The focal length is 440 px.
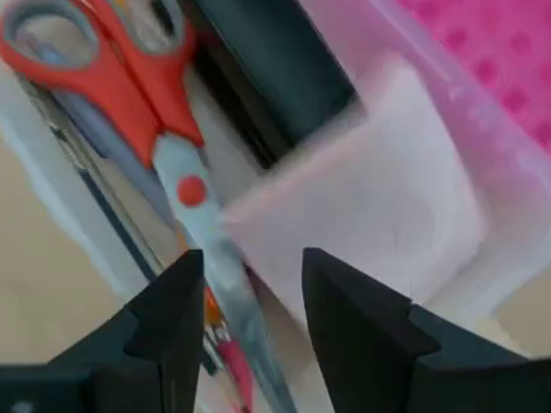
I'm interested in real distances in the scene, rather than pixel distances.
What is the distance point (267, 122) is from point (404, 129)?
0.039 metres

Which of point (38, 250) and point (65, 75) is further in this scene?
point (38, 250)

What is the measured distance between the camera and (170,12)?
0.148 metres

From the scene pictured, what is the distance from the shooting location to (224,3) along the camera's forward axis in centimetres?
12.8

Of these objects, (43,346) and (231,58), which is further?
(43,346)

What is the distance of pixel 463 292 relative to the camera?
0.513 ft

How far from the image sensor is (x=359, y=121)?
0.124 meters

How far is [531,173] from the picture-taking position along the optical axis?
15.0cm

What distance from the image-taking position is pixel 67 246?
6.54 inches

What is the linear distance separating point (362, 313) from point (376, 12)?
0.356ft

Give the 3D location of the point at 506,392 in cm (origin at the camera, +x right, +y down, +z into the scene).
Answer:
(2.3, 1.9, 4.8)

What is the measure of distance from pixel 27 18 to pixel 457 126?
0.531 ft

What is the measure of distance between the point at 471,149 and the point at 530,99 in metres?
0.049

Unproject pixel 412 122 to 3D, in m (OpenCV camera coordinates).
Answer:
(0.039, -0.024, 0.131)

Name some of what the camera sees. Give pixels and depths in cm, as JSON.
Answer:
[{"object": "thin pens", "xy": [87, 168], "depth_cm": 15.9}, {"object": "black block", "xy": [258, 47], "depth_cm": 12.7}, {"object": "red-handled scissors", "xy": [148, 99], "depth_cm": 14.2}]

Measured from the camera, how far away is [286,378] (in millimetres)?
165

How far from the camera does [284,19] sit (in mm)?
128

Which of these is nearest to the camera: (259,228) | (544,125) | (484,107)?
(259,228)
